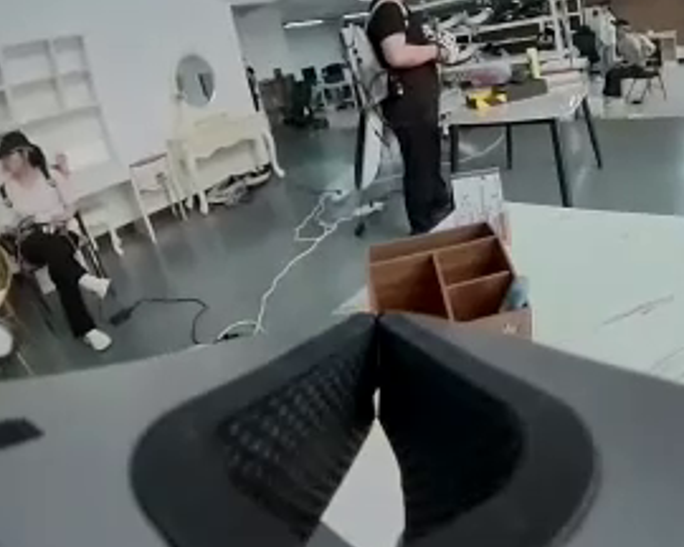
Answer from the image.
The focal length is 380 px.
hey which is further back, the spot at pixel (127, 282) or the spot at pixel (234, 130) -> The farther one is the spot at pixel (234, 130).
Check whether the spot at pixel (97, 269) lies at a greater depth than the spot at pixel (649, 269). Yes or no? -> Yes
Going by depth from the camera, is the spot at pixel (82, 44) the nearer one relative to the spot at pixel (647, 87)? Yes or no? -> Yes
Estimate the distance from the camera to the spot at pixel (59, 72). I need it in meters. Round it. -> Around 2.6m.
